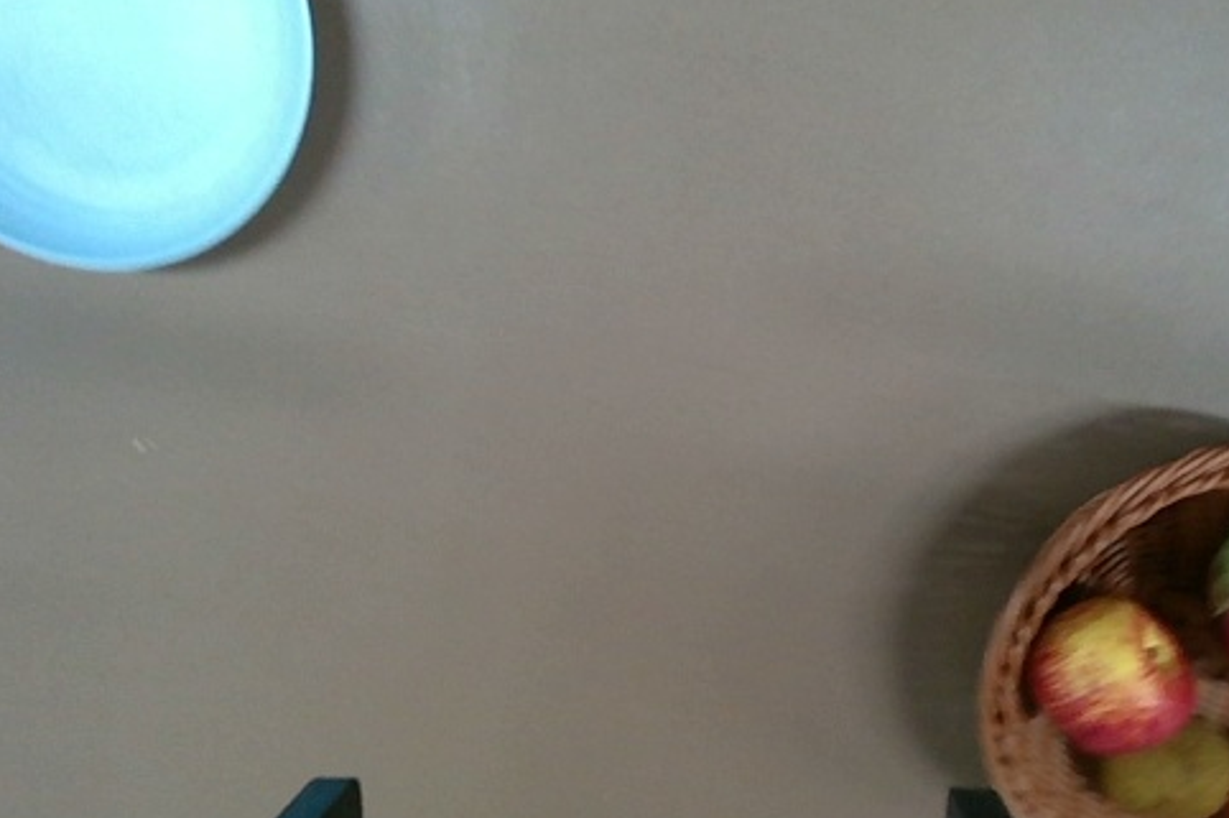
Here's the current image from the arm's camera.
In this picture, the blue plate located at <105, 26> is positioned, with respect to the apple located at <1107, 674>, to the left.
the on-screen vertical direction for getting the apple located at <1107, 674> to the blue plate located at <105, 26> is up
